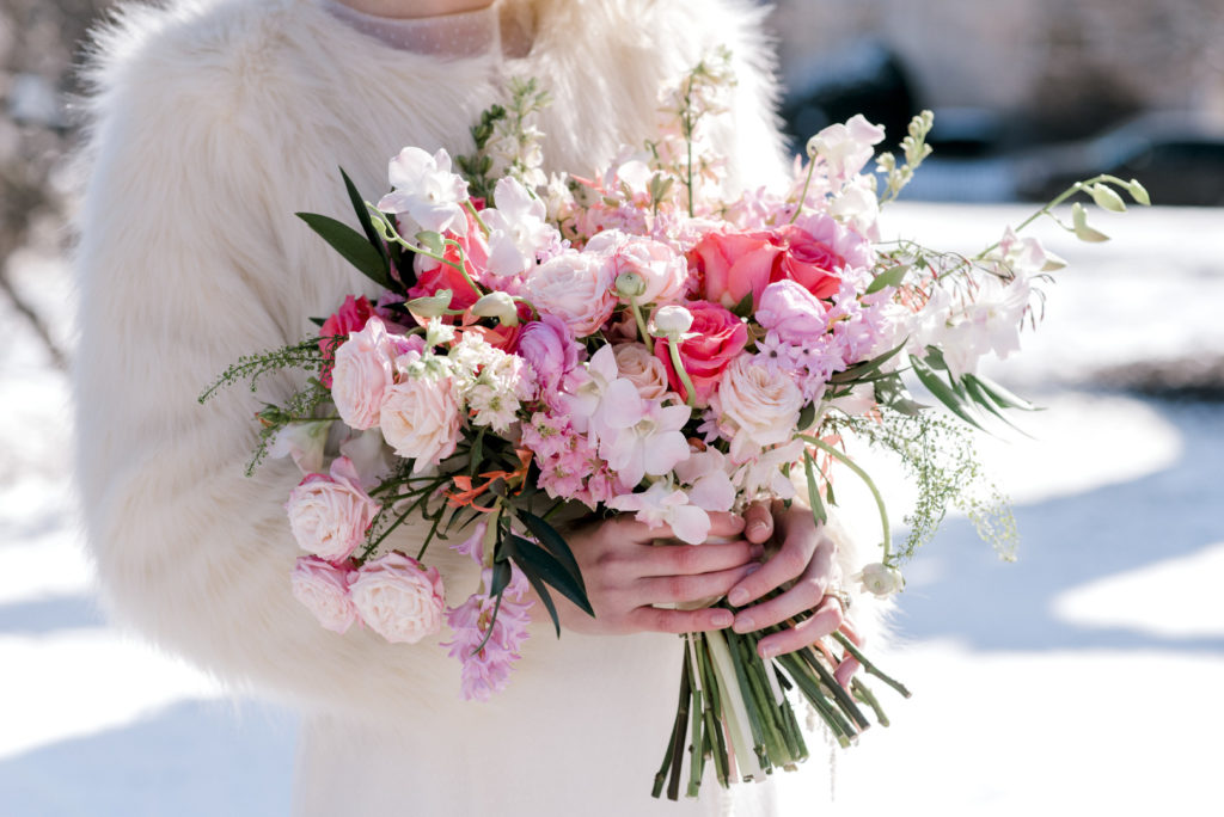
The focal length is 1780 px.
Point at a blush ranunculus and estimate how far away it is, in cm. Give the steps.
Pixel: (330, 511)
Edge pixels: (319, 557), (344, 456)
Size in the image = √((344 − 319)² + (557 − 456)²) = 104 px
Real size ≈ 5.6 cm
Distance from the camera = focal length × real size / size in the image = 1780 × 5.6 / 104 = 95.8 cm
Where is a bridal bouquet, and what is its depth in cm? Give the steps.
Pixel: (635, 392)
Edge pixels: (254, 465), (1142, 201)
Size in the image = √((1142 − 254)² + (465 − 201)²) = 926 px
Real size ≈ 51.1 cm
Distance from the camera = focal length × real size / size in the image = 1780 × 51.1 / 926 = 98.2 cm
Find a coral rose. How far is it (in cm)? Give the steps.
Pixel: (704, 349)
Edge pixels: (679, 394), (726, 309)
Size in the image = √((726 − 679)² + (394 − 309)²) = 97 px
Real size ≈ 5.2 cm
Distance from the camera = focal length × real size / size in the image = 1780 × 5.2 / 97 = 95.4 cm
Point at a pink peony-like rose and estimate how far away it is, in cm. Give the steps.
Pixel: (362, 374)
Edge pixels: (352, 427), (374, 317)
Size in the image = √((374 − 352)² + (427 − 317)²) = 112 px
Real size ≈ 5.8 cm
Distance from the camera = focal length × real size / size in the image = 1780 × 5.8 / 112 = 92.2 cm
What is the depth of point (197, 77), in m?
1.107
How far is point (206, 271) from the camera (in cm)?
108.9
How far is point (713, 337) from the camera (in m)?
0.946
